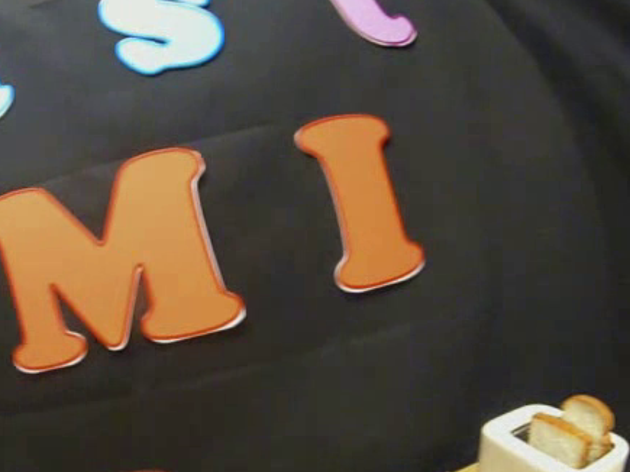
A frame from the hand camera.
Prompt: how far away is the surface at (432, 165) from the camera in this shot
Round it. Say it as you would aloud.
Response: Thirty-two inches

Prompt: Camera distance of the surface at (244, 330)? Round it. Say it as you would aloud.
Response: Twenty-seven inches

Prompt: How much distance separates the camera from the surface at (189, 245)? Round it. Say it as you would aloud.
Response: Twenty-six inches

Prompt: Along the viewing direction, how far away is the surface at (204, 336)? Round it. Say it as you would aloud.
Response: Twenty-six inches

Prompt: Depth to the surface at (335, 175), please. Round it. Say it as you would aloud.
Response: Twenty-nine inches

Prompt: Compute the depth of the surface at (388, 73) in camera coordinates. Round it. Say it as you would aloud.
Response: Thirty-two inches

Prompt: How far does the camera sit from the surface at (259, 183)? Round it. Say it as you would aloud.
Response: Twenty-eight inches

